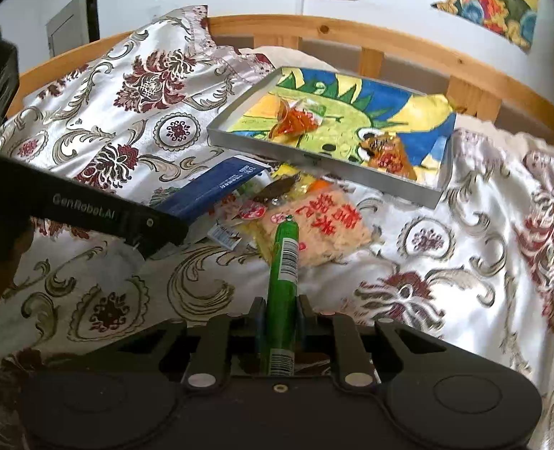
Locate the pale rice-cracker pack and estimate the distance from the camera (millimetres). column 317, row 223, 253mm
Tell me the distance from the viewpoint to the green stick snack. 142mm
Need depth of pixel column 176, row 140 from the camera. 382mm
